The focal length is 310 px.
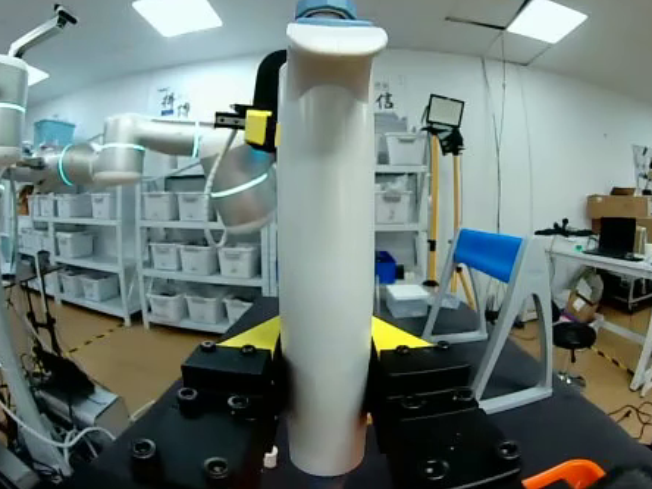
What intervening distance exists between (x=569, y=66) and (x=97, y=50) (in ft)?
16.528

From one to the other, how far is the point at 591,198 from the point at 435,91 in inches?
81.22

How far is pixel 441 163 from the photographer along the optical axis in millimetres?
2567

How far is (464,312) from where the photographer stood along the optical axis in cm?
84.5

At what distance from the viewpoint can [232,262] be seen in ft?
7.386

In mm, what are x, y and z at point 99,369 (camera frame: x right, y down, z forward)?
(-1521, 907, 1566)

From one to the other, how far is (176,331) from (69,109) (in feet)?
10.797

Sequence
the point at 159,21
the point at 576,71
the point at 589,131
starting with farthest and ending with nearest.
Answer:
the point at 589,131, the point at 576,71, the point at 159,21

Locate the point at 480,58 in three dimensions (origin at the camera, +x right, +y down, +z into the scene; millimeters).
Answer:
(1602, -1852, 2453)

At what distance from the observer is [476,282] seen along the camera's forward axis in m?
0.637

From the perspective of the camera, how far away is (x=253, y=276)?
232.1 cm

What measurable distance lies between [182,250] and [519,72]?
145.39 inches

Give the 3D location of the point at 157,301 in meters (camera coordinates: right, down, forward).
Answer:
(-1.395, 0.514, 2.298)

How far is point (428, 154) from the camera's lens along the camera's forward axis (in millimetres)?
2153

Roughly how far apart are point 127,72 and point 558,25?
445.3 centimetres

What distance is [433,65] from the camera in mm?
2503

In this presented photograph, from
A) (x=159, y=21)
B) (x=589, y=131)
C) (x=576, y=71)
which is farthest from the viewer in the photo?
(x=589, y=131)

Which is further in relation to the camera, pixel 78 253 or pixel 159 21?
pixel 78 253

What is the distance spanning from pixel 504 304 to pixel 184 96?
10.764 ft

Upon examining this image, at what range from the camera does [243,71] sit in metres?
2.625

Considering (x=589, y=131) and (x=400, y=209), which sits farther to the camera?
(x=589, y=131)

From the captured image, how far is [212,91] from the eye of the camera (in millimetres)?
2662

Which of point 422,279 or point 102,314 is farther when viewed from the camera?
point 102,314
